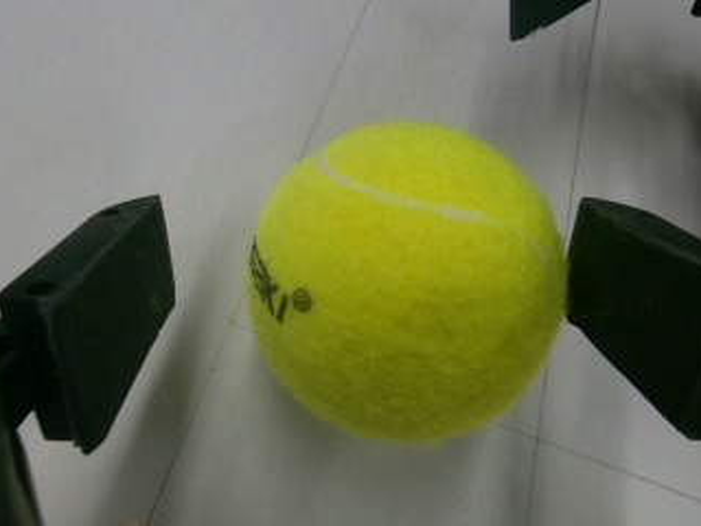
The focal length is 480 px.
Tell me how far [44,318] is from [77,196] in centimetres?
7.7

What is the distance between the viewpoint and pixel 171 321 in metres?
0.122

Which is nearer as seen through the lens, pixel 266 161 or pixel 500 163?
pixel 500 163

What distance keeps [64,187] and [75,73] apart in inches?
1.52

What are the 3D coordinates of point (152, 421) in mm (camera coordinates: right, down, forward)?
(-48, 38, 113)

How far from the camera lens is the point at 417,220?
0.251 ft

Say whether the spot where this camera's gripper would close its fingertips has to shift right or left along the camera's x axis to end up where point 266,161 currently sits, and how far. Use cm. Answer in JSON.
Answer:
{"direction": "left", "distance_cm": 2.8}

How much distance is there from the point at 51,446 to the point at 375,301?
0.283ft

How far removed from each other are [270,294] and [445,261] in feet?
0.104

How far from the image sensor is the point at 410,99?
0.558 feet

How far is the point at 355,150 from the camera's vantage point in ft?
0.285

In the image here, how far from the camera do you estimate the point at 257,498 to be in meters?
0.113

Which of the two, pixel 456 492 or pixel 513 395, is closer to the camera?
pixel 513 395

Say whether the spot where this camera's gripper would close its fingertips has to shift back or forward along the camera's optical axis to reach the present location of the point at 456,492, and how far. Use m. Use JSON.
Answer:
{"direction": "forward", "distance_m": 0.019}

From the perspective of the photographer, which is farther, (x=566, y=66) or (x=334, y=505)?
(x=566, y=66)

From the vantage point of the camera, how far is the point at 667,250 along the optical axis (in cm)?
7.4

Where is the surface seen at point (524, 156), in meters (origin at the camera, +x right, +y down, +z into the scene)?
(0.063, -0.039, 0.174)

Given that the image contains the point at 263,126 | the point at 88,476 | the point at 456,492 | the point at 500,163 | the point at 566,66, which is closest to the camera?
the point at 500,163

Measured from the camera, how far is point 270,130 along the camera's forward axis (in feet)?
0.492

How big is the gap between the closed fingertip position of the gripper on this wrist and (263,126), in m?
0.064

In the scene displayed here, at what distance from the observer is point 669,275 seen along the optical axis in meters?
0.074

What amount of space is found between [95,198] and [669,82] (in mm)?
234

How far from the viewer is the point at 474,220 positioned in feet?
0.258

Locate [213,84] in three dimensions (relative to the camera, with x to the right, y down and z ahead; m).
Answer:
(-0.044, -0.057, 0.151)

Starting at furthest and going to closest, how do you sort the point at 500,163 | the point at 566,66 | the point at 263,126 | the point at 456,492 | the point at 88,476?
the point at 566,66, the point at 263,126, the point at 456,492, the point at 88,476, the point at 500,163

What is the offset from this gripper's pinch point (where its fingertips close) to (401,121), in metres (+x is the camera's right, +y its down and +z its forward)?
(0.016, -0.044, 0.058)

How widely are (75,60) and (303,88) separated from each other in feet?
0.230
